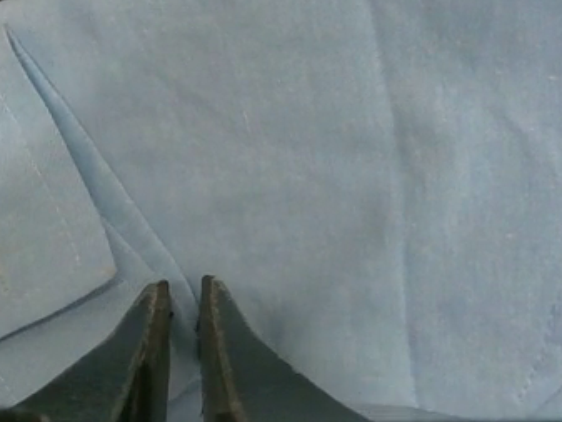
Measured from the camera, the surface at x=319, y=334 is 14.0cm away.
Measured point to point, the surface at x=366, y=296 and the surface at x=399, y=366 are 1.6cm apart.
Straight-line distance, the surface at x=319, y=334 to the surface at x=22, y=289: 7.2cm.
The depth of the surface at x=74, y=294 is 15.0cm.
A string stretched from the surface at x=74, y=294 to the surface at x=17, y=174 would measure 3.2cm.
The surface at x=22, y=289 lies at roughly 15.3cm from the camera.
